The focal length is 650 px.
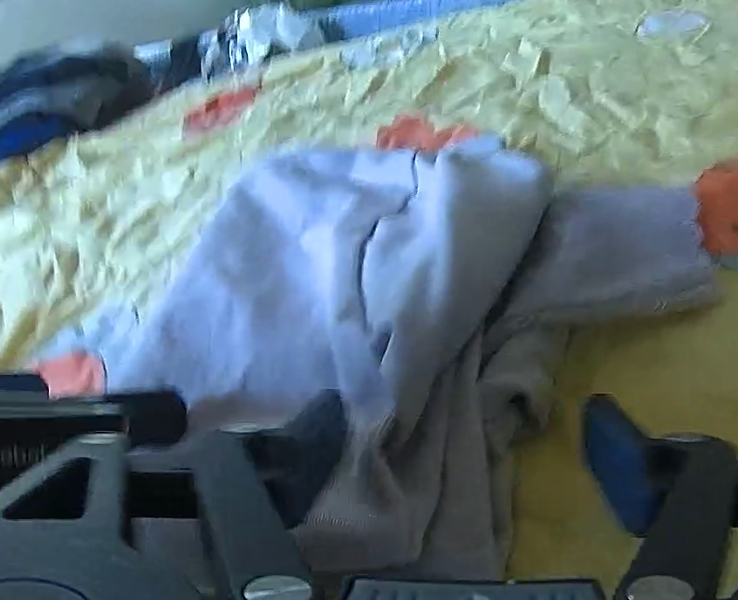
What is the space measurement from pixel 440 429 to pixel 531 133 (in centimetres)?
23.2

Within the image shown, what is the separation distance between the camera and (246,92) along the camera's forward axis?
66.4 centimetres

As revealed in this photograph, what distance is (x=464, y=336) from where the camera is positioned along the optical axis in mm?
190

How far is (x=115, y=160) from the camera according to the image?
60.7 centimetres

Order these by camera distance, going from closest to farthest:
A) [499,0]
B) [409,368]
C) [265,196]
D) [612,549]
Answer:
1. [612,549]
2. [409,368]
3. [265,196]
4. [499,0]

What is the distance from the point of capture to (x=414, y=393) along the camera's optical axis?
17.3 centimetres

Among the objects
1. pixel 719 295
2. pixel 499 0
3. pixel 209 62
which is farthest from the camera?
pixel 209 62

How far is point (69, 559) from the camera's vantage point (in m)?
0.061

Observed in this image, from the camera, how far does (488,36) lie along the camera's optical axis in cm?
56.2

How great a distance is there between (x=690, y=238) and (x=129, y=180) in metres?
0.456

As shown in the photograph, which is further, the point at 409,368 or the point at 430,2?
the point at 430,2

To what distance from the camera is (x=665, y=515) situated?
2.71 inches

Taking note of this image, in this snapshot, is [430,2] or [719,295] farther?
[430,2]

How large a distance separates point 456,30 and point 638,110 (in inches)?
12.79

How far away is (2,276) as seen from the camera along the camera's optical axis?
45.0cm

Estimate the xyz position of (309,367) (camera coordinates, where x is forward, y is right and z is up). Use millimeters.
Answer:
(200, -19, -21)

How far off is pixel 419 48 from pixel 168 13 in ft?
6.349

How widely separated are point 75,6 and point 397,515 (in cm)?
234.2

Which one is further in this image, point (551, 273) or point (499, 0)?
point (499, 0)

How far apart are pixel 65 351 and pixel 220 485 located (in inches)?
11.24

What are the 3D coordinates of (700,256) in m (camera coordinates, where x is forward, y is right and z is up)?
(0.212, 0.119, 0.014)

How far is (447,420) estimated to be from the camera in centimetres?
18.2

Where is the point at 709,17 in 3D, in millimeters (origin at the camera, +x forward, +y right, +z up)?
(447, 277, 234)
